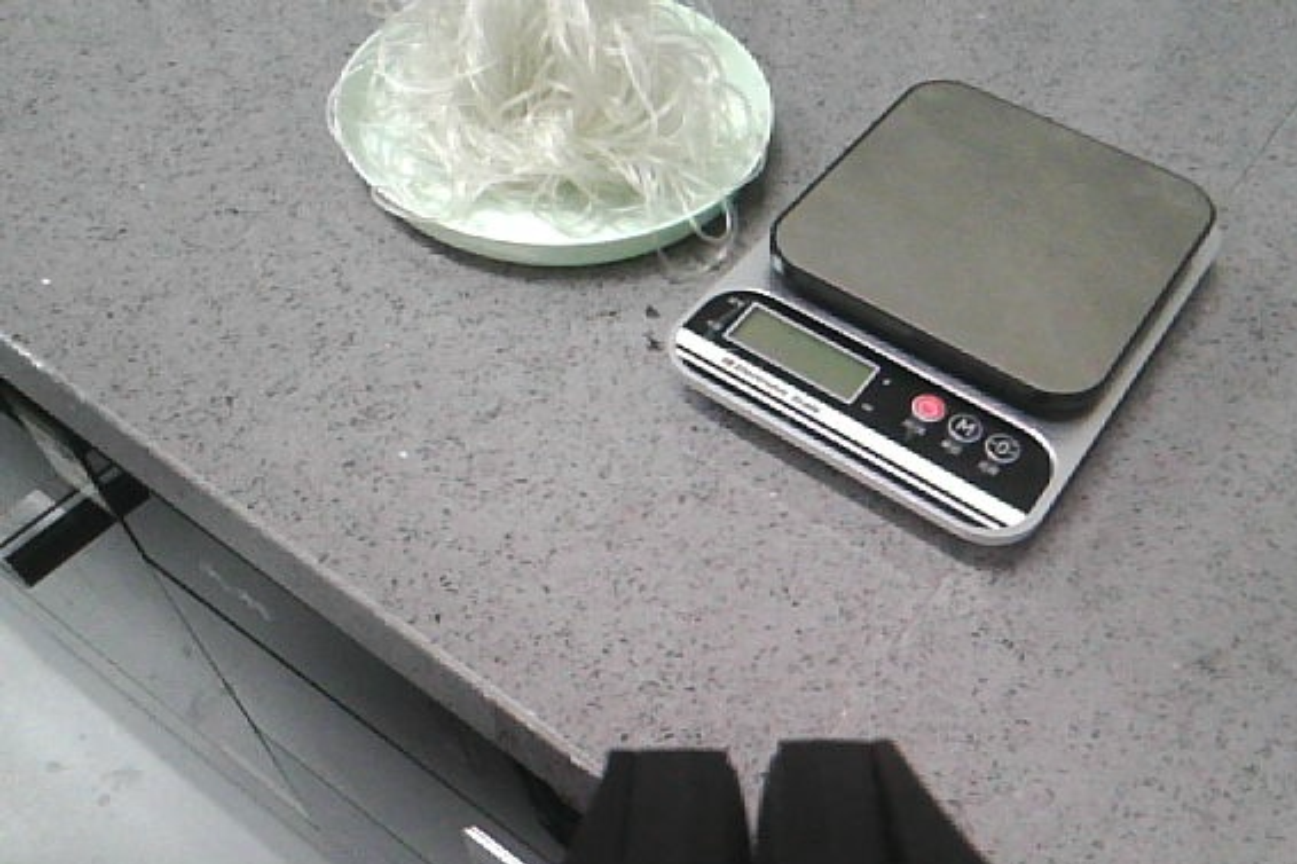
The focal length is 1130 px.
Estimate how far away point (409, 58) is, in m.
0.480
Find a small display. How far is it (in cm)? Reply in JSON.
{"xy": [761, 331], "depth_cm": 41.0}
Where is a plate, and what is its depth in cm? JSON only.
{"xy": [500, 230], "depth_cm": 44.7}
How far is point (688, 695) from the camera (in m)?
0.348
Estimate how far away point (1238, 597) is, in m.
0.384
